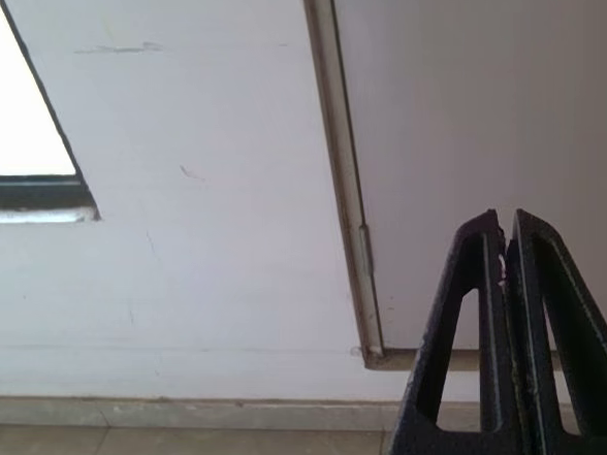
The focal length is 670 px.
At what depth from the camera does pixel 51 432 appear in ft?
5.104

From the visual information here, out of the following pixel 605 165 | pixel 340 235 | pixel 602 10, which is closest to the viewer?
pixel 602 10

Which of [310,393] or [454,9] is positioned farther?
[310,393]

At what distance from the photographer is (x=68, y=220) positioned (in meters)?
1.248

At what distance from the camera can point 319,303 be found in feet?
4.034

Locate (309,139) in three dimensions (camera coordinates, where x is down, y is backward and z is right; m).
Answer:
(-0.131, -1.036, 0.014)

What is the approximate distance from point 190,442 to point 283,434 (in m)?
0.196

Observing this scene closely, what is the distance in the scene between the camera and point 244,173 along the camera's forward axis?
1099 mm

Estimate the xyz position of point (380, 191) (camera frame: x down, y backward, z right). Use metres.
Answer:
(-0.059, -1.099, 0.129)

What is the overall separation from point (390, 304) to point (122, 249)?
0.481 m

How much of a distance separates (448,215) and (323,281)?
0.832 ft

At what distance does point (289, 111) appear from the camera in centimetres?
101.6

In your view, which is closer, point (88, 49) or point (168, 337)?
point (88, 49)

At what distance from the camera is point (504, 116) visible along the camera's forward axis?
0.969 metres

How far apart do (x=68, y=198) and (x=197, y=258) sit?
9.68 inches

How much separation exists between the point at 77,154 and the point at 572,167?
0.779 metres

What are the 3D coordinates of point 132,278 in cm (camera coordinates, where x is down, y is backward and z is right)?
(9.3, -129.3, -29.7)

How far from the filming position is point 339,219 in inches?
43.71

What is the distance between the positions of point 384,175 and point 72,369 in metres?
0.818

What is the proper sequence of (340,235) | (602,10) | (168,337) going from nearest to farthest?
(602,10) → (340,235) → (168,337)

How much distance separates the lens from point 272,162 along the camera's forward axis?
107.4cm

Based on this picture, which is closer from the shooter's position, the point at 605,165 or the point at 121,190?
the point at 605,165

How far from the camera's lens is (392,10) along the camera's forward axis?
0.924m
